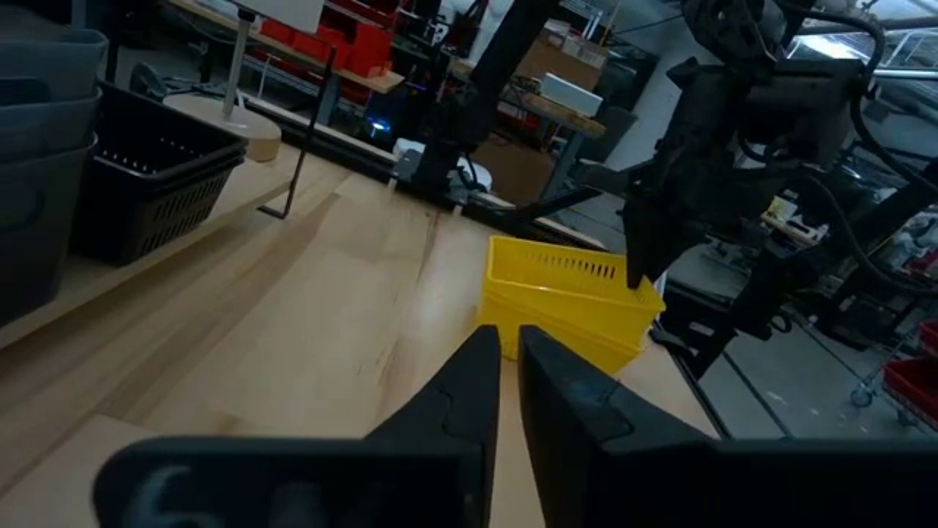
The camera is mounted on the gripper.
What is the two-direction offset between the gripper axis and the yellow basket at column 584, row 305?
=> right: 85 mm / down: 115 mm
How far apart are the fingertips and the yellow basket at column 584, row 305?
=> approximately 313 mm
